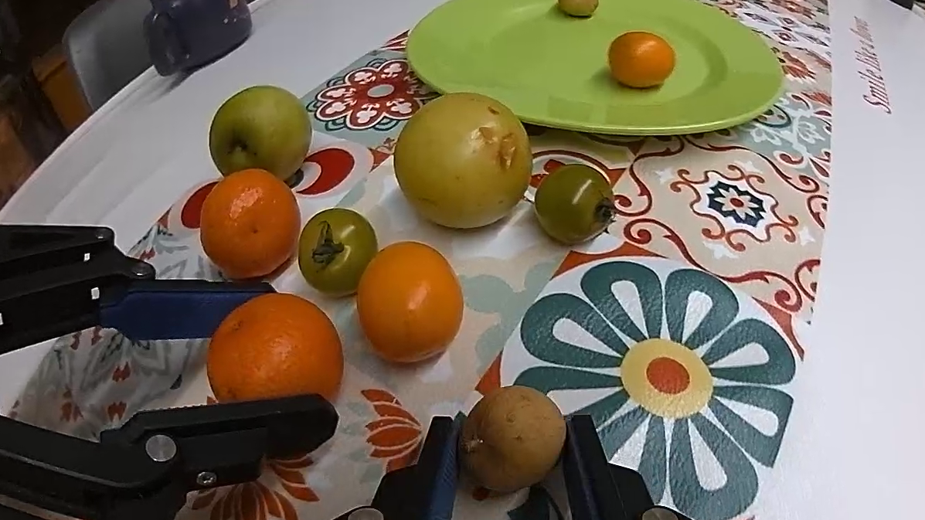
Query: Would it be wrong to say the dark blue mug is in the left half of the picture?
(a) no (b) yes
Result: a
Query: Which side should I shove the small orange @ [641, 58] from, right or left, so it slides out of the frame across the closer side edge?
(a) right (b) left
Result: b
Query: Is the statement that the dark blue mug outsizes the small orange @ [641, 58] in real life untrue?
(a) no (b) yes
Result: a
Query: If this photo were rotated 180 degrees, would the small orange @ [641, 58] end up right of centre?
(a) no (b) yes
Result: a
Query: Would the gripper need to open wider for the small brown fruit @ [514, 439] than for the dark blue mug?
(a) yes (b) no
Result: b
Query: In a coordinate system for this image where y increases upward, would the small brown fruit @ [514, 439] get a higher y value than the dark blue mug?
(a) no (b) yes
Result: a
